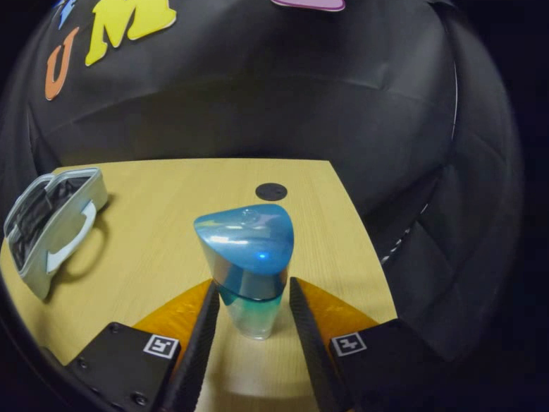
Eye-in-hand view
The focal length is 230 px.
How far away from the viewer does the point at (x=293, y=178) sit? Answer: 49.0 cm.
What's the range from the camera to the point at (x=63, y=153)? Answer: Around 49.8 cm.
Is the point at (x=60, y=232) in front of the point at (x=135, y=222), as seen from the camera? (Y/N) Answer: Y.
How far is the point at (x=293, y=178) away from the point at (x=60, y=232)? Answer: It comes to 46.4 cm.
Find the depth of the point at (x=244, y=149). Answer: 60.9 cm, roughly.
What is the depth value of the point at (x=380, y=195)? Answer: It's 73.1 cm away.
Range to the point at (x=270, y=192)? Answer: 44.0 cm from the camera.
Please give distance of the point at (x=135, y=222) from the point at (x=63, y=153). Answer: Close to 51.6 cm.
